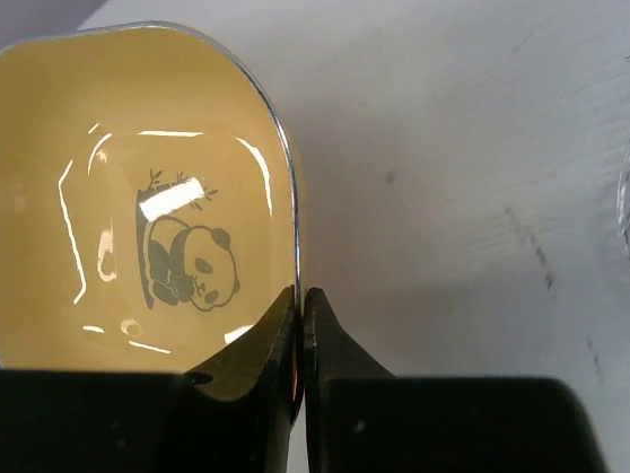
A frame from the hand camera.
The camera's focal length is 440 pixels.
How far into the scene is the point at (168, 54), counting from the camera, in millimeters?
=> 155
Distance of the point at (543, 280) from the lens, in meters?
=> 0.153
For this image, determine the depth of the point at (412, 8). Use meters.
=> 0.180
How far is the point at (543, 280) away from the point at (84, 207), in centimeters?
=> 18.6
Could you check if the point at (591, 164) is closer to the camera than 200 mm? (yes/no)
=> yes
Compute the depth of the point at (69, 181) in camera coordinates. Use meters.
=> 0.190
